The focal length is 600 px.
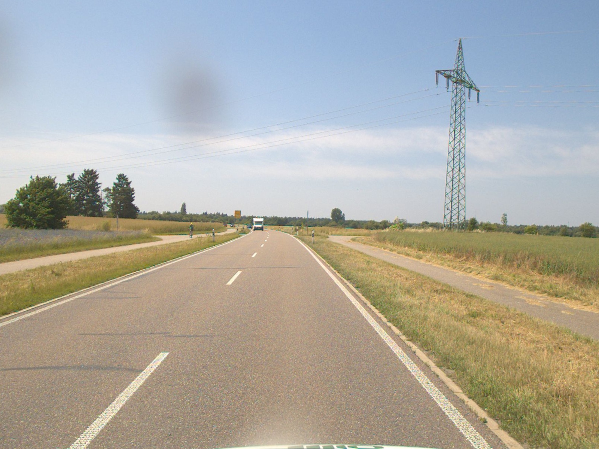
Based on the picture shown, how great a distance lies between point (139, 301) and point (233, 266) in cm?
906

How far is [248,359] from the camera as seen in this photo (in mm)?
6854

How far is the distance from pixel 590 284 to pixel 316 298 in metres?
9.28

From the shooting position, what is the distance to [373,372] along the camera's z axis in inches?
245

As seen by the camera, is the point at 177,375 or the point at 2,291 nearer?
the point at 177,375

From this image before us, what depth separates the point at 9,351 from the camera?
711 cm

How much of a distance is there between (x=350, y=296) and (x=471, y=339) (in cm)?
513

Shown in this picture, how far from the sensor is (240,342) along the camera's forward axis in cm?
772

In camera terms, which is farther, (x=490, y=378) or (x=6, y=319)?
(x=6, y=319)

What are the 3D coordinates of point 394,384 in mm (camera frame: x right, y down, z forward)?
(920, 1477, 5838)

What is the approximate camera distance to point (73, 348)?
7384 mm

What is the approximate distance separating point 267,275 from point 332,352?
1019cm

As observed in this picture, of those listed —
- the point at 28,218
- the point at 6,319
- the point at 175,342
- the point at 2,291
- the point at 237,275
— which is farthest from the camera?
the point at 28,218

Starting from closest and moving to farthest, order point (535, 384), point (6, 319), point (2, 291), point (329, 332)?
1. point (535, 384)
2. point (329, 332)
3. point (6, 319)
4. point (2, 291)

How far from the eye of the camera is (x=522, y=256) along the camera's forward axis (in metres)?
23.6

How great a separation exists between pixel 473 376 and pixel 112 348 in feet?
14.0

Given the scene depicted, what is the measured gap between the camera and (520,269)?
73.3 ft

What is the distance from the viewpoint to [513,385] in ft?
17.9

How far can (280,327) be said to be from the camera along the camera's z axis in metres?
8.85

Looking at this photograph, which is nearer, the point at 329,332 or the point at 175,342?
the point at 175,342

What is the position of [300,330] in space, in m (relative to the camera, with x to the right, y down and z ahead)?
(0.01, 1.45, 8.66)

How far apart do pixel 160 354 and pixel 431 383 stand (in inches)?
122

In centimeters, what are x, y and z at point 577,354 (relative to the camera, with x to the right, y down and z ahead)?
(319, 142, 691)
